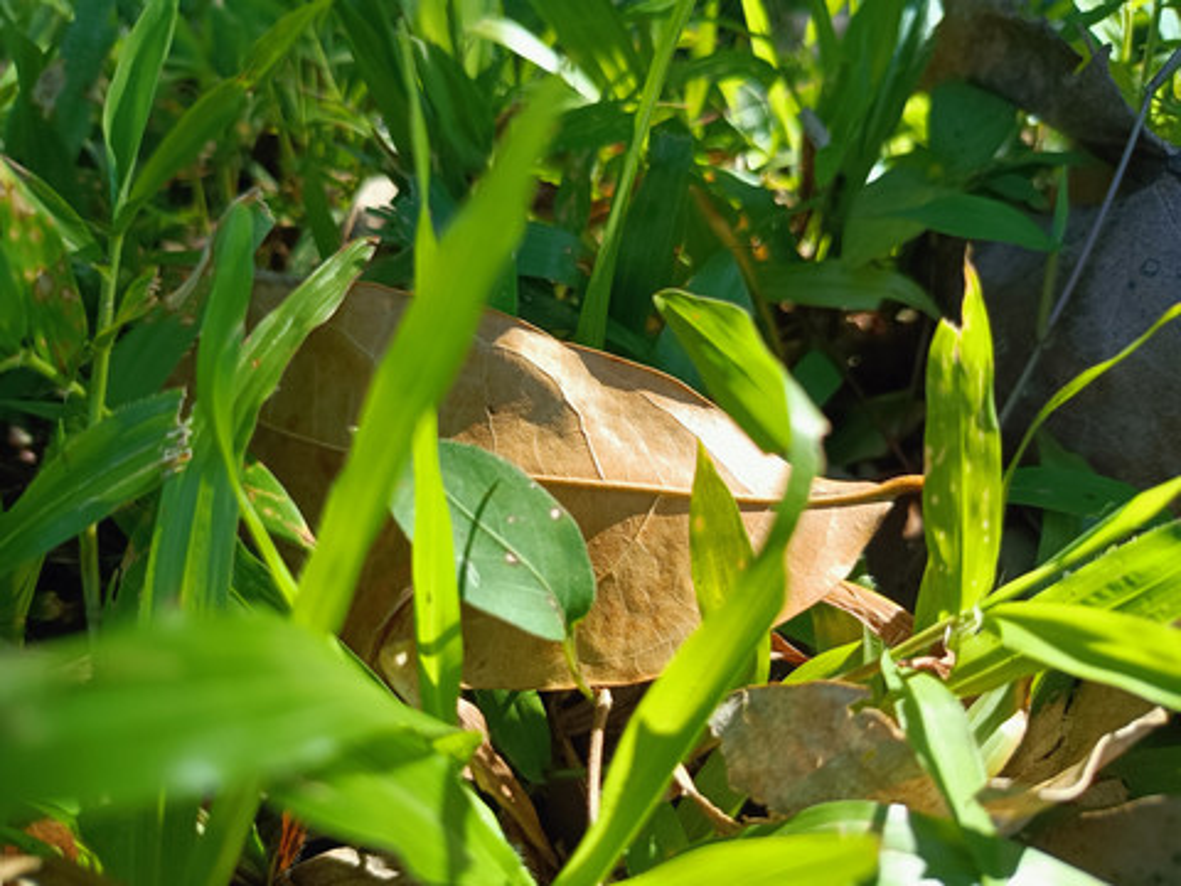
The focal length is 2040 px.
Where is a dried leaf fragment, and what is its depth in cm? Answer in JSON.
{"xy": [579, 461], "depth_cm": 39.7}
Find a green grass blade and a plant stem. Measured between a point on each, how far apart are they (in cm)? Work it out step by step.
Green grass blade: pixel (424, 363), depth ≈ 27.3 cm
Plant stem: pixel (94, 419), depth ≈ 38.7 cm
Gap across the image ≈ 7.2 cm
Depth gap = 38.7 − 27.3 = 11.4 cm
Straight-line distance = √(gap across the image² + depth gap²) = √(7.2² + 11.4²) = 13.5 cm
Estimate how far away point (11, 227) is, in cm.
39.4
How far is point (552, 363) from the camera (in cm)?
40.6
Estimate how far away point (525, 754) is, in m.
0.383
